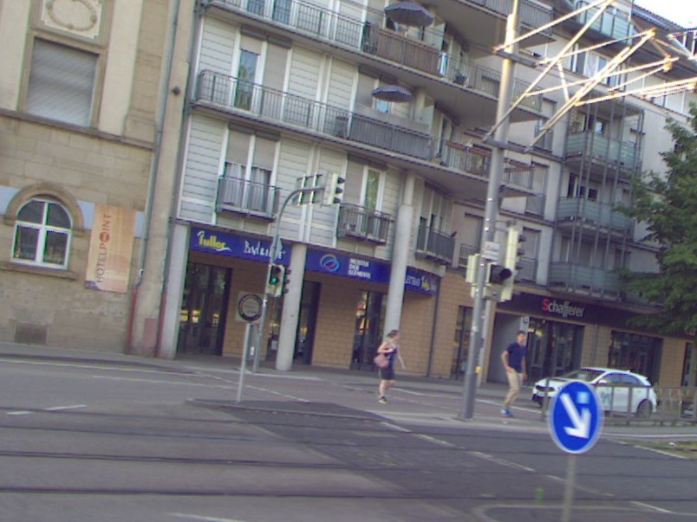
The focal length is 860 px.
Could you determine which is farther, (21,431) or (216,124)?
(216,124)

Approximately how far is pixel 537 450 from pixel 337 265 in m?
15.6

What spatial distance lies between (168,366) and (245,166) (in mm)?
6200

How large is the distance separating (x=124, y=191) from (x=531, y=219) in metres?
18.5

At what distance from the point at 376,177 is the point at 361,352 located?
7.23 m

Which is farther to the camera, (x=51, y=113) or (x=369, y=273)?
(x=369, y=273)

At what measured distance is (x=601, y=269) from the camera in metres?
38.5

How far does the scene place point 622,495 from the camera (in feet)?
31.7

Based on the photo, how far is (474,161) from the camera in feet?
96.6

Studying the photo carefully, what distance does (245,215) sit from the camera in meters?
26.3

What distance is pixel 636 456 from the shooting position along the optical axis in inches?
550

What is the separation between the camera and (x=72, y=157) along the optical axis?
23.9 metres

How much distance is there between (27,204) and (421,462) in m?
16.4

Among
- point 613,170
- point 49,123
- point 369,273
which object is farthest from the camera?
point 613,170

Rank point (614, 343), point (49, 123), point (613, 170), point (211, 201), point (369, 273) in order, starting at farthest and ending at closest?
point (614, 343) > point (613, 170) > point (369, 273) > point (211, 201) > point (49, 123)

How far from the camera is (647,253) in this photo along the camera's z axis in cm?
3990

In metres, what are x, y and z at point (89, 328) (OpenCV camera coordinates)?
(-6.90, 1.79, 24.02)

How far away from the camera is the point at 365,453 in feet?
35.1

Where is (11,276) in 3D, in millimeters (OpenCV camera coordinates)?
(-8534, 442, 23162)

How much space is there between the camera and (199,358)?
28.4 meters

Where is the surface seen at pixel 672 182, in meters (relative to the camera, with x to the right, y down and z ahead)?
(13.64, -3.24, 34.99)

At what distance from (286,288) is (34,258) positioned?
7246 millimetres

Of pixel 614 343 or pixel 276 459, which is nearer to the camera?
pixel 276 459
